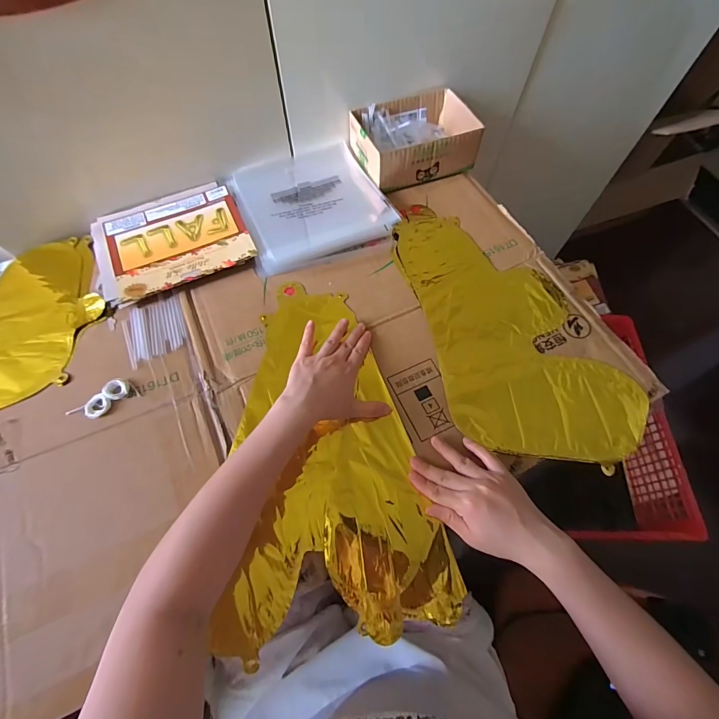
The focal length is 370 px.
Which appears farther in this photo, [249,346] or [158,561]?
[249,346]

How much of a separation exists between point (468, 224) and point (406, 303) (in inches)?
7.39

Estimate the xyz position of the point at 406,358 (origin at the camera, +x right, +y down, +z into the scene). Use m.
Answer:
(0.062, -0.001, 0.481)

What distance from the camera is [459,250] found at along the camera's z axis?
21.51 inches

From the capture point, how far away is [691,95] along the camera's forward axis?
4.576ft

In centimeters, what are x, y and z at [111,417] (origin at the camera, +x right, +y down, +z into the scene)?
(-29.8, 6.9, 43.9)

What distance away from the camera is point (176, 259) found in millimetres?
525

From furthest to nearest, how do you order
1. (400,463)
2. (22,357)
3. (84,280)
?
1. (84,280)
2. (22,357)
3. (400,463)

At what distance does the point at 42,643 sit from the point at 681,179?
212.9 cm

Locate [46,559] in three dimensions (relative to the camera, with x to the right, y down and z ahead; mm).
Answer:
(-322, 207, 377)

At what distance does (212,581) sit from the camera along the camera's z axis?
12.04 inches

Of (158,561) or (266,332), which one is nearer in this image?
(158,561)

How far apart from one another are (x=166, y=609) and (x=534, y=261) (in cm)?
59.7

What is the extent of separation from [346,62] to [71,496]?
714 mm

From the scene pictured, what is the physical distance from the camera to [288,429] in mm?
365

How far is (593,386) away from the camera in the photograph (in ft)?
1.522

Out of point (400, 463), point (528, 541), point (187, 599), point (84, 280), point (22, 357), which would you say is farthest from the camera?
point (84, 280)

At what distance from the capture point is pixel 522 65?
25.18 inches

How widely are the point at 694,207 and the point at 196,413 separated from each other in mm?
2671

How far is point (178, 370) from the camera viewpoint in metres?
0.469

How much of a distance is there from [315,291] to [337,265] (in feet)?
0.184

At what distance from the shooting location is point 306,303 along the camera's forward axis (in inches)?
20.08
